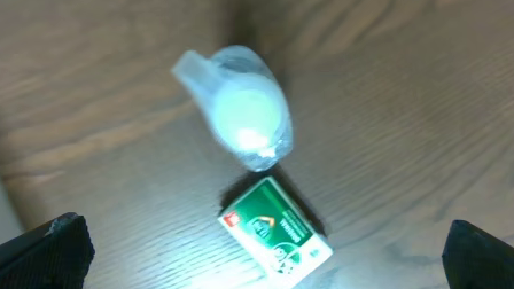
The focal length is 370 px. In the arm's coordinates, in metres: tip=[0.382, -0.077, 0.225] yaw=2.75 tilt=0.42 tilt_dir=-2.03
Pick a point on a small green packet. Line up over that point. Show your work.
Small green packet: at (263, 220)
Going straight down, the gripper lands at: (254, 148)
Error right in the picture ≈ 0.008 m
Error up in the picture ≈ -0.057 m
Picture right, in the arm's axes = (cos(yaw), sin(yaw)) = (cos(2.75), sin(2.75)) = (-0.924, 0.382)
Picture up, in the arm's axes = (-sin(yaw), cos(yaw)) = (-0.382, -0.924)
Move = error right × picture right + error up × picture up = 0.008 × (-0.924, 0.382) + (-0.057) × (-0.382, -0.924) = (0.014, 0.056) m
New position = tip + move = (0.382, -0.077) + (0.014, 0.056) = (0.396, -0.021) m
Distance to move = √(0.014² + 0.056²) = 0.058 m
Lined up before the move (within 0.02 m)? 0.058 ≥ 0.02, so no
